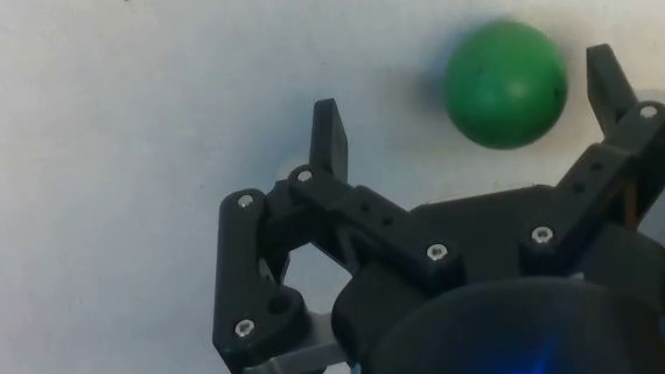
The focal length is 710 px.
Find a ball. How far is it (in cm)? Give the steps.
Location: (506, 78)
Edges: (505, 21), (505, 147)
Size in the image = 147 − 21 = 126 px
True size ≈ 4.2 cm
Depth = focal length × true size ÷ size in the image = 710 × 4.2 ÷ 126 = 23.7 cm
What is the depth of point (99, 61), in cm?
27.2
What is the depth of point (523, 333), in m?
0.111
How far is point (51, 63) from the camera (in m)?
0.274
